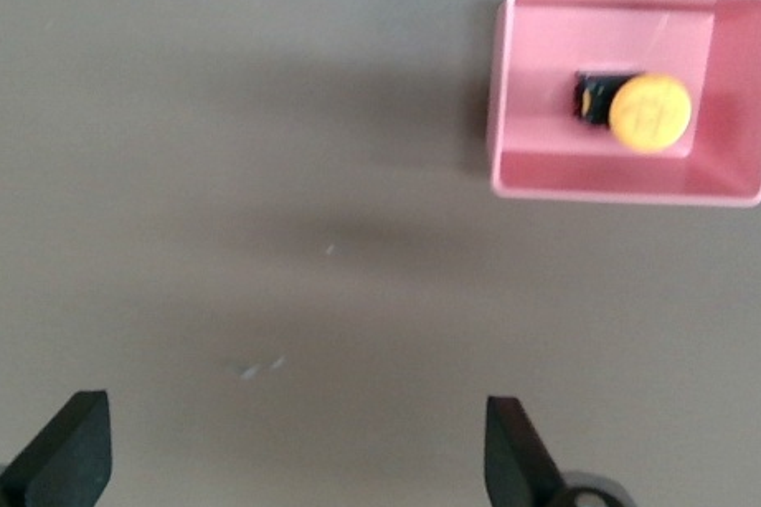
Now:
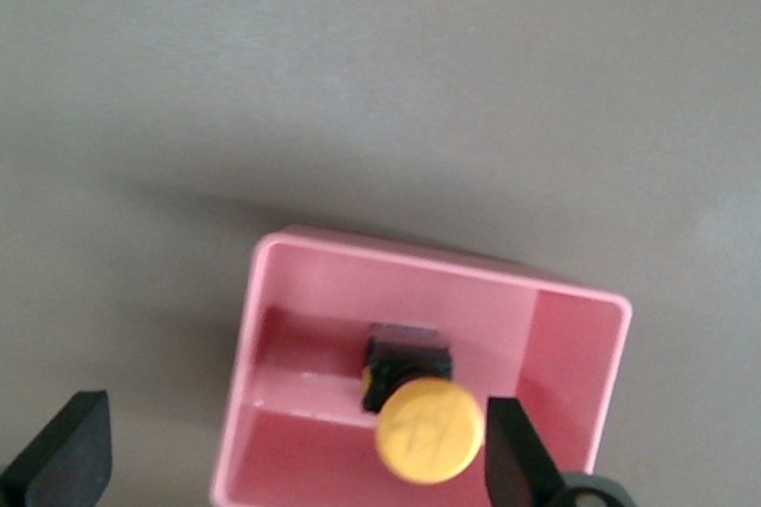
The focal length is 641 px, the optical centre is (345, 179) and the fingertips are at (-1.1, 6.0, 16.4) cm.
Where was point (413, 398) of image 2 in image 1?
[635, 89]
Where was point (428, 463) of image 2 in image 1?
[653, 135]
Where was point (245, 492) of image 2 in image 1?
[514, 184]
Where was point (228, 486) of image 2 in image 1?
[504, 177]
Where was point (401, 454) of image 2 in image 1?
[632, 131]
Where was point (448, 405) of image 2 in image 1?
[663, 89]
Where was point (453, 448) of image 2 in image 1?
[670, 121]
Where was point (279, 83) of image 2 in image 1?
out of view
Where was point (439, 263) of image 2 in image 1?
out of view
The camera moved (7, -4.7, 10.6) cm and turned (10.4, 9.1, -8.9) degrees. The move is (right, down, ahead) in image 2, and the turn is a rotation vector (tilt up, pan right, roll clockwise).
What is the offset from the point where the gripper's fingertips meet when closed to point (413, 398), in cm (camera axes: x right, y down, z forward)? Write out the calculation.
Match in image 1: (635, 89)
Lens distortion: small
With the camera's turn undone = (635, 89) rotated by (-10.4, -9.1, 8.9) degrees = (520, 243)
Shift in y = 243 - 398 = -155 px
Pixels from centre = 243 - 179 = 64 px
Depth = (focal length * move down - pixels from centre * move ahead) / shift = (641 * (-4.7) - 64 * 10.6) / (-155) = (-3012.7 - 678.4) / (-155) = -3691.1 / (-155) = 23.8 cm
Right of the camera = (x - centre x) * depth / focal length = (413 - 345) * 23.8 / 641 = 2.5 cm
Down from the camera = (y - centre y) * depth / focal length = (398 - 179) * 23.8 / 641 = 8.1 cm
Offset = (right, down, depth) - fingertips = (2.5, 8.1, 23.8) - (-1.1, 6.0, 16.4) = (3.6, 2.1, 7.4) cm
Between the fingers? no
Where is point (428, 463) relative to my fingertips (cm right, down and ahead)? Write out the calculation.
Match in image 1: (653, 135)
Lens distortion: small
With the camera's turn undone = (653, 135) rotated by (-10.4, -9.1, 8.9) degrees = (532, 289)
Shift in y = 289 - 463 = -174 px
Pixels from centre = 289 - 179 = 110 px
Depth = (focal length * move down - pixels from centre * move ahead) / shift = (641 * (-4.7) - 110 * 10.6) / (-174) = (-3012.7 - 1166) / (-174) = -4178.7 / (-174) = 24.0 cm
Right of the camera = (x - centre x) * depth / focal length = (428 - 345) * 24.0 / 641 = 3.1 cm
Down from the camera = (y - centre y) * depth / focal length = (463 - 179) * 24.0 / 641 = 10.6 cm
Offset = (right, down, depth) - fingertips = (3.1, 10.6, 24.0) - (-1.1, 6.0, 16.4) = (4.2, 4.6, 7.6) cm
Between the fingers? no
